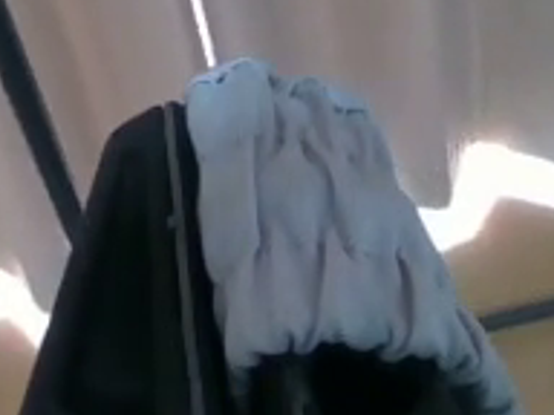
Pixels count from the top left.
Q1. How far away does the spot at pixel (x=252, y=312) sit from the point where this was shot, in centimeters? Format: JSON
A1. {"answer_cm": 8.1}

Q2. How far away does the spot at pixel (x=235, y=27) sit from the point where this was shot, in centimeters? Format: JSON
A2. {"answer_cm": 84.8}

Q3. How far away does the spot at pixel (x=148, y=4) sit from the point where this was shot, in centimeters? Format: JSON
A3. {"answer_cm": 80.5}

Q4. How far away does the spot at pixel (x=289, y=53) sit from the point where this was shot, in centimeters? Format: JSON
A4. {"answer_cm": 91.8}

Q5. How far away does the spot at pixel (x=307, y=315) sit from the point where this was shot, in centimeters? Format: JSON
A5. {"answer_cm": 8.1}

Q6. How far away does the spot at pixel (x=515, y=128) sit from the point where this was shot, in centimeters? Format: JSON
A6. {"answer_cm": 104.2}

